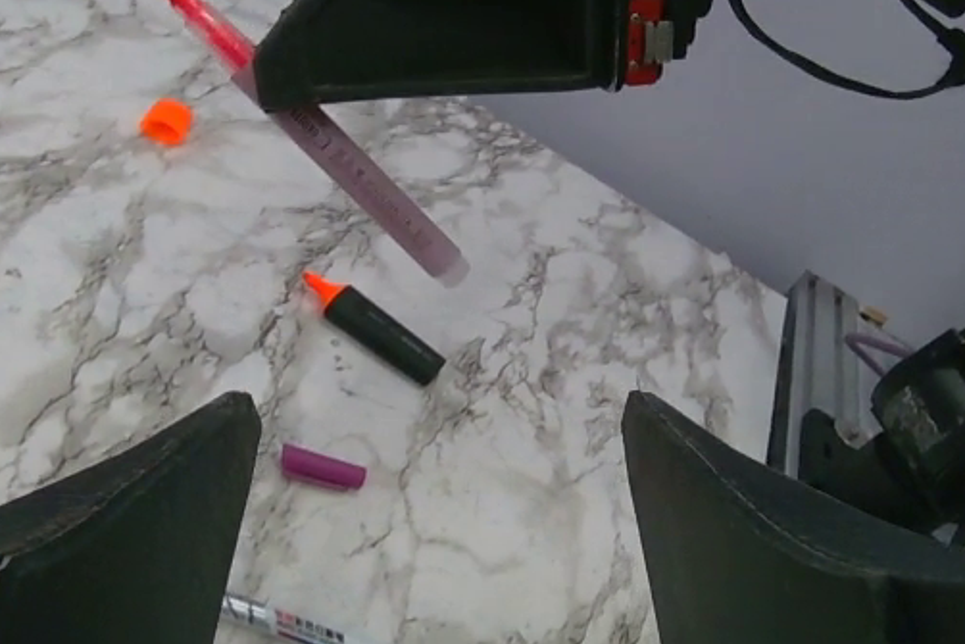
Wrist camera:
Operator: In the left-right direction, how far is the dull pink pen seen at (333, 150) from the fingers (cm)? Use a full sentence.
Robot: Measured left/right from the fingertips, the dull pink pen seen at (333, 150) sits 2.9 cm to the left.
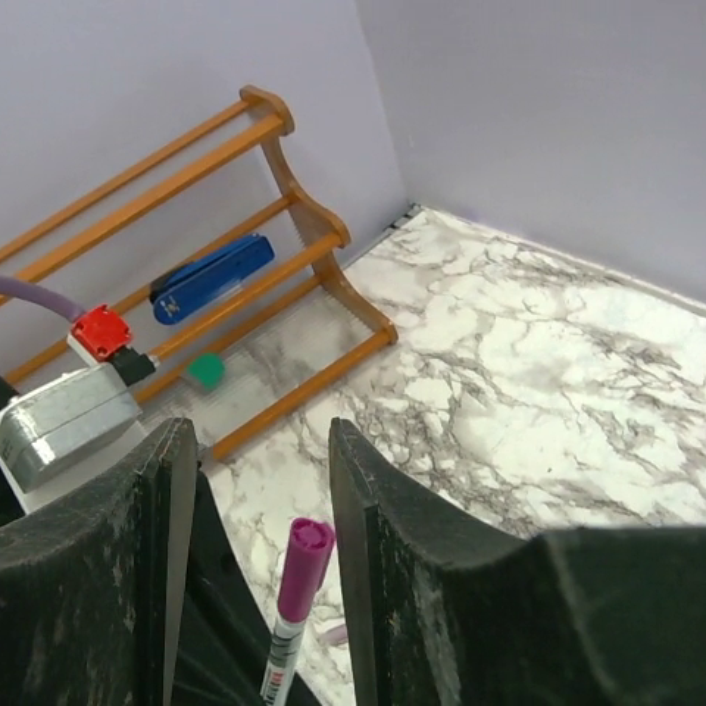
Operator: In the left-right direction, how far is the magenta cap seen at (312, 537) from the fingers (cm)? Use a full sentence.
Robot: Measured left/right from the fingertips, the magenta cap seen at (312, 537) sits 1.4 cm to the right.
